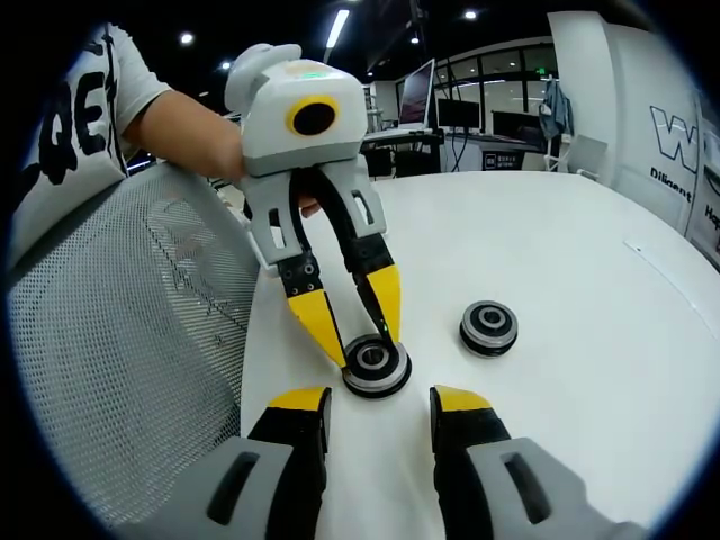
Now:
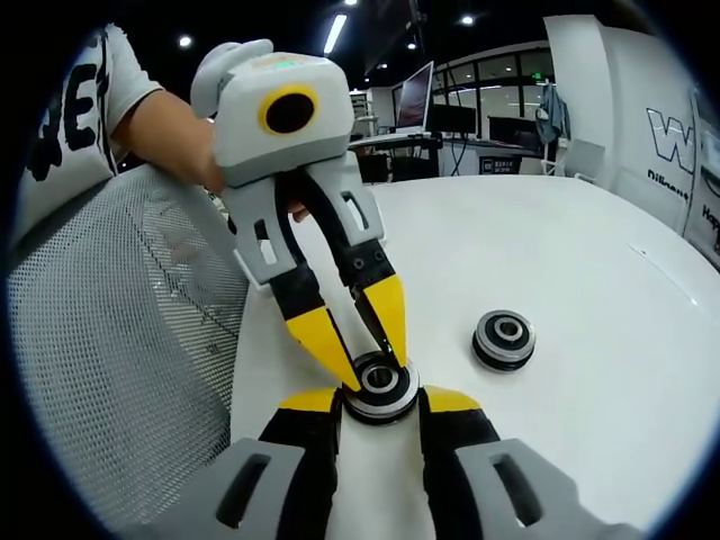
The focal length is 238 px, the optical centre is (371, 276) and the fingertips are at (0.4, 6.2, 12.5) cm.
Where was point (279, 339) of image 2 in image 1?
[284, 320]
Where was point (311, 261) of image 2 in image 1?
[314, 250]
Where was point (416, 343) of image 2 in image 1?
[408, 327]
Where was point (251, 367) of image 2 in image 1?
[261, 347]
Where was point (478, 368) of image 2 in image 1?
[464, 352]
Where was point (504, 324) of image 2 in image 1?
[488, 313]
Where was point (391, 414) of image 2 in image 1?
[381, 388]
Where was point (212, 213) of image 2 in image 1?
[219, 208]
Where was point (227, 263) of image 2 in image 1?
[234, 255]
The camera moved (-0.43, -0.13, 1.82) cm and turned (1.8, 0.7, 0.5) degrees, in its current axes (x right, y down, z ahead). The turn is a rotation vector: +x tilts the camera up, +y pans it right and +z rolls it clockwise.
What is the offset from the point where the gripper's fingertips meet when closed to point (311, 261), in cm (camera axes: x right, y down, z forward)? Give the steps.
Same point in image 1: (314, 250)
Lens distortion: small
Corrected for the turn = (314, 250) rotated by (-1.8, -0.7, -0.5) degrees = (311, 258)
Parallax in y = 258 - 261 = -3 px, too small to triangulate
Depth by eye ≈ 26.4 cm
Right of the camera = (x - centre x) × depth / focal length = (311 - 371) × 26.4 / 238 = -6.7 cm
Down from the camera = (y - centre y) × depth / focal length = (261 - 276) × 26.4 / 238 = -1.7 cm
From the fingertips = (right, down, depth) - fingertips = (-6.7, -1.7, 26.4) - (0.4, 6.2, 12.5) = (-7.1, -7.9, 13.9) cm
Between the fingers? no
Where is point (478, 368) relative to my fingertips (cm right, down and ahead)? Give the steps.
Same point in image 1: (464, 352)
Lens distortion: too large to triangulate
Depth by eye ≈ 13.1 cm
Right of the camera ≈ 6.8 cm
Down from the camera ≈ 5.8 cm
From the fingertips = (right, down, depth) - fingertips = (6.8, 5.8, 13.1) - (0.4, 6.2, 12.5) = (6.4, -0.4, 0.6) cm
Between the fingers? no
